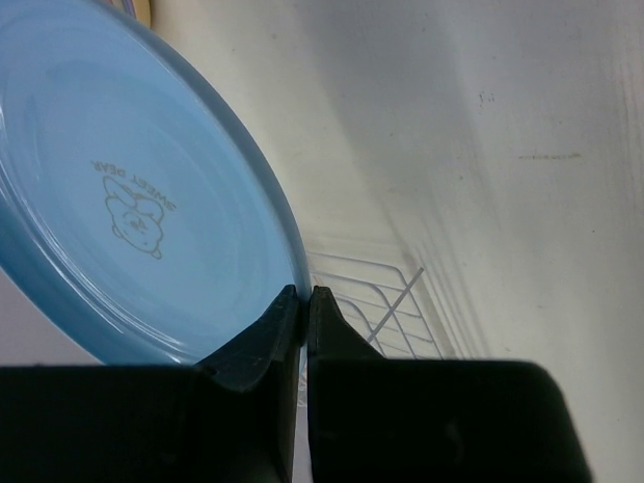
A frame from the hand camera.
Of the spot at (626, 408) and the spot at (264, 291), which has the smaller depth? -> the spot at (264, 291)
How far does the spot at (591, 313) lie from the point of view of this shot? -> 25 centimetres
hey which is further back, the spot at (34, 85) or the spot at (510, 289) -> the spot at (510, 289)
